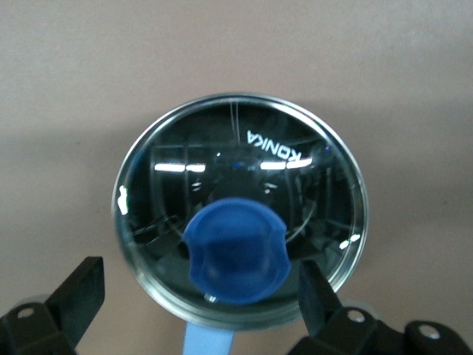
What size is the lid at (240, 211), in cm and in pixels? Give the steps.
Actual size: about 17.2 cm
Edges: (114, 217), (366, 206)
Size in the image = sqrt((366 - 114)^2 + (217 - 206)^2) = 252 px
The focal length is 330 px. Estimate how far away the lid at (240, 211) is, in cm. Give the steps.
Distance = focal length * actual size / size in the image = 330 * 17.2 / 252 = 22.5 cm
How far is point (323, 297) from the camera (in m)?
0.117
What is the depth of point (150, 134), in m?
0.215
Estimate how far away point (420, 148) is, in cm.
28.7
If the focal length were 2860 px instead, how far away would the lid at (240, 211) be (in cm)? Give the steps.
Distance = focal length * actual size / size in the image = 2860 * 17.2 / 252 = 195.2 cm
